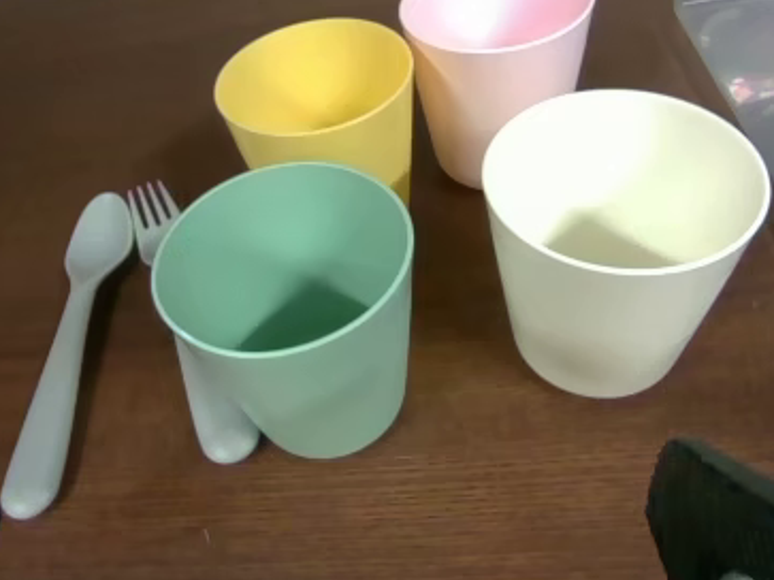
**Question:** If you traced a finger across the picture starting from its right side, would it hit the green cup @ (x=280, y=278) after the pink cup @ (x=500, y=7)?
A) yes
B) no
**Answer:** A

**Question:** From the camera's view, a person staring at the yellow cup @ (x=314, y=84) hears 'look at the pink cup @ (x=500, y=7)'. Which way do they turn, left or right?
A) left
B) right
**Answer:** B

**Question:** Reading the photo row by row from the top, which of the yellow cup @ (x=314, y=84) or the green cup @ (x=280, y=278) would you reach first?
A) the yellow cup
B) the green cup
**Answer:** A

